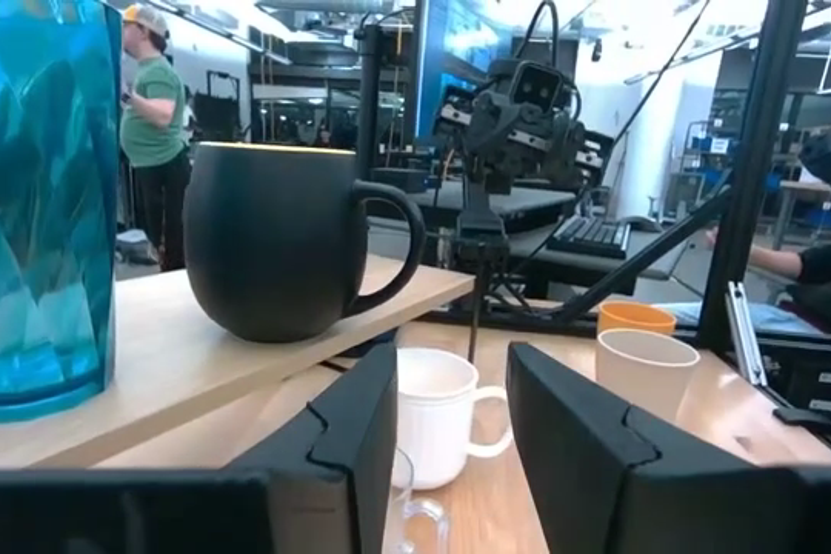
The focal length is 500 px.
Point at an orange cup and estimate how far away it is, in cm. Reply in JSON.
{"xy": [656, 320], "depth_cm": 56.1}
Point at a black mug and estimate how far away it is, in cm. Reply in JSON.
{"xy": [276, 197], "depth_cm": 24.2}
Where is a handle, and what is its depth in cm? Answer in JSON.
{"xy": [368, 191], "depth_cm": 27.1}
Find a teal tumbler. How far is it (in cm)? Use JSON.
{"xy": [16, 59], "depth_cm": 16.4}
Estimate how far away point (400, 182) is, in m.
1.290
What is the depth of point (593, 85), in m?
4.502
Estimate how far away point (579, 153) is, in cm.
51.0
